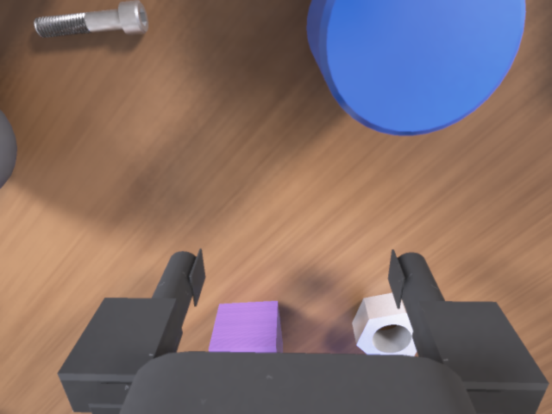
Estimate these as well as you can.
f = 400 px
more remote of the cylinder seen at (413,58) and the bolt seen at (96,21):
the bolt
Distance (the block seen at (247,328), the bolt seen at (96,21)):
12.2 centimeters
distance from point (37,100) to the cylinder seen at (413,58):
12.8 centimeters
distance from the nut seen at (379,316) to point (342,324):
2.5 centimeters
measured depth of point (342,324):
18.2 centimeters
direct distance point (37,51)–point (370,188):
12.5 centimeters
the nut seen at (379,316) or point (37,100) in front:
point (37,100)
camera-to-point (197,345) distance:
19.0 centimeters
